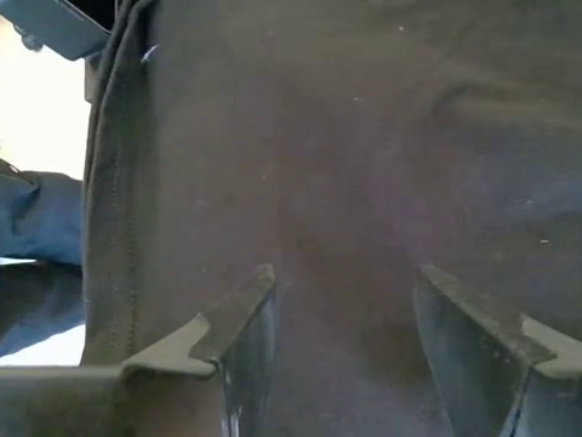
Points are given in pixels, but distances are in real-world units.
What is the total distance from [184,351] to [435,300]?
6.0 cm

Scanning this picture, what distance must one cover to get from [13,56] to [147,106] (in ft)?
5.563

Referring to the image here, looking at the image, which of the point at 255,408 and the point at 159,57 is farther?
the point at 159,57

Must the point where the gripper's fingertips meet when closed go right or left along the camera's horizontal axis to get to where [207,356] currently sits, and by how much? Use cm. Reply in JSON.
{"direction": "left", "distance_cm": 2.9}

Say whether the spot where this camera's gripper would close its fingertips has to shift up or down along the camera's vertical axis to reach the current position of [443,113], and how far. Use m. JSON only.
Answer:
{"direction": "up", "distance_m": 0.057}

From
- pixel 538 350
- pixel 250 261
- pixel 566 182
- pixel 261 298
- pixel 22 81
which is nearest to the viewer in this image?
pixel 538 350

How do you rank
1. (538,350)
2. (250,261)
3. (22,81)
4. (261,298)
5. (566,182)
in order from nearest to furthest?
(538,350) < (261,298) < (566,182) < (250,261) < (22,81)

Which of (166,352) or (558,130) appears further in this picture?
(558,130)

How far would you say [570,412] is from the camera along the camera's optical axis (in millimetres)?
52

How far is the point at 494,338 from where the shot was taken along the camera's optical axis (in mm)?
68

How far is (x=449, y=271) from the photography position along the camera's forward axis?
0.434 feet

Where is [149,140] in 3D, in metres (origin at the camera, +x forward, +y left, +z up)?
(0.186, 0.065, 0.036)

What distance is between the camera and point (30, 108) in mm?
1404

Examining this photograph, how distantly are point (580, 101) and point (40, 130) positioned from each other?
1570 mm

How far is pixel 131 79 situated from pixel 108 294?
0.099 metres

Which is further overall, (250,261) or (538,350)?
(250,261)

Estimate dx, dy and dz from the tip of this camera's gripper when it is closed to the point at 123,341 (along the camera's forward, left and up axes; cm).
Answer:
(4.9, 8.2, -2.9)

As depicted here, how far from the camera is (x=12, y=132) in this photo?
55.46 inches

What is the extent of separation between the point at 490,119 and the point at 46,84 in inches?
63.65

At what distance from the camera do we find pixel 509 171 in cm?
12.8

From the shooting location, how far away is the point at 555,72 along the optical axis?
5.26 inches

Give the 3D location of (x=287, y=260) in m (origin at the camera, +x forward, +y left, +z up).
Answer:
(0.152, 0.001, -0.016)

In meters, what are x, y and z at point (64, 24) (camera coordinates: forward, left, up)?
(0.167, 0.093, 0.079)

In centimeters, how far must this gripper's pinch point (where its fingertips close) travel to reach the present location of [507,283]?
5.5

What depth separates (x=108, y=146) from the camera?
179 millimetres

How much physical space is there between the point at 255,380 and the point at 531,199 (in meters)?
0.104

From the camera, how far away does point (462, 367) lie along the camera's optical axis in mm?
80
